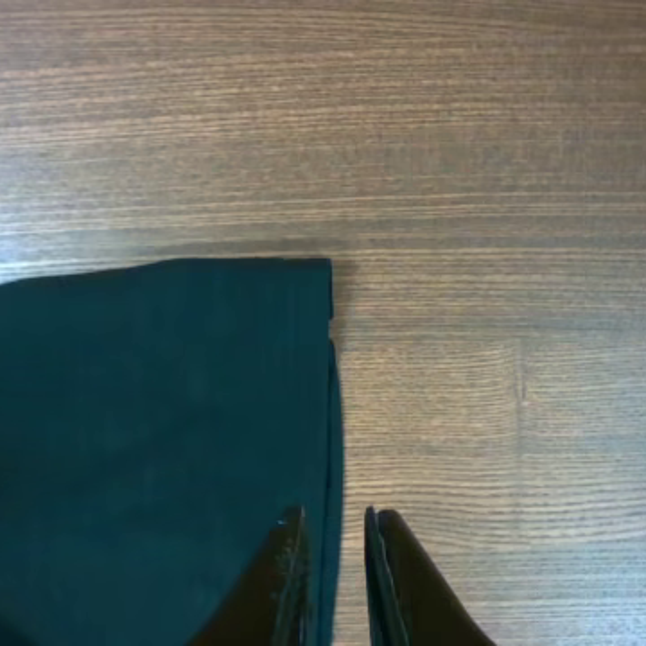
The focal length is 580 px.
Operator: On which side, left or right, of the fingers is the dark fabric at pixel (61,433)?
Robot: left
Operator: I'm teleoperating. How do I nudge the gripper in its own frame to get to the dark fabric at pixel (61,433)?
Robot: left: 13.7 cm, then down: 9.1 cm, then forward: 15.4 cm
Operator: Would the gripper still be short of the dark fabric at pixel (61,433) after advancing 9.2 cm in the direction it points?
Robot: yep
